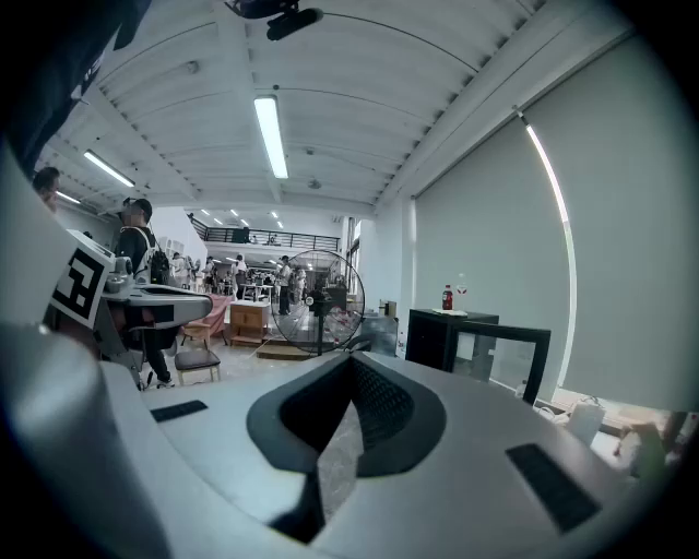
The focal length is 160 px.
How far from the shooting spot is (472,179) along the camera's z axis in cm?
133.5

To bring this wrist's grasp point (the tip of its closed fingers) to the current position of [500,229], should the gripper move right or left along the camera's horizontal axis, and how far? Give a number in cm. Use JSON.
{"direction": "right", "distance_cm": 123.2}

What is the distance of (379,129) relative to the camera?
5.365 feet

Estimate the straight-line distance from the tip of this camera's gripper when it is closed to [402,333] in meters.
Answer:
2.321

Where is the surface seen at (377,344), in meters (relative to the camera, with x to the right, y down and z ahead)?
(0.333, 1.000, 2.110)

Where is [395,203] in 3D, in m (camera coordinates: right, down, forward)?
(0.758, -1.194, 2.722)

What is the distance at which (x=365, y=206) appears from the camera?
11.883 feet

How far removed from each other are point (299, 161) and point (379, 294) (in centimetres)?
269.4

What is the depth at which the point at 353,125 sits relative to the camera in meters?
1.592

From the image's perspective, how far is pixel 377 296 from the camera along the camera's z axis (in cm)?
313.6

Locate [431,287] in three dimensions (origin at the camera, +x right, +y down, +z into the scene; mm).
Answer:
(989, 207, 1929)

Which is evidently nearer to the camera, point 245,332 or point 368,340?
point 368,340

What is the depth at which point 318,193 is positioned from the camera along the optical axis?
3.304 m

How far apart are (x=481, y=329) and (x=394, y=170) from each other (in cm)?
269.7

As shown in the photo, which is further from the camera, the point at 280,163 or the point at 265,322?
the point at 265,322

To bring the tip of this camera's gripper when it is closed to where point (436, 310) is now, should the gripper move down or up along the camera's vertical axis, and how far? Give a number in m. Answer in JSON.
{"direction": "down", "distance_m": 0.178}

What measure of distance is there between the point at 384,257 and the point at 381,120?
212.6cm

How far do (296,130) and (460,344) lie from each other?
8.690 feet

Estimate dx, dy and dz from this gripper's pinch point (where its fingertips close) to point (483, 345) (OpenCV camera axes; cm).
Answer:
(52.2, 24.2, 40.8)

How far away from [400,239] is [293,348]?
2480 millimetres

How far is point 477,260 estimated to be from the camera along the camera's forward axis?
1300 mm

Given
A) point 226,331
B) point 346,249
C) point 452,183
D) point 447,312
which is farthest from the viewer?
point 346,249

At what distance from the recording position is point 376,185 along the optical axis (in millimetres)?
2894

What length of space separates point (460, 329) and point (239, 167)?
3.549m

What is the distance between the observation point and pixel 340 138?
5.942 ft

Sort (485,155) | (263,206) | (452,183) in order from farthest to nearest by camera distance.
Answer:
(263,206) > (452,183) > (485,155)

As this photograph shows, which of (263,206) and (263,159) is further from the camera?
(263,206)
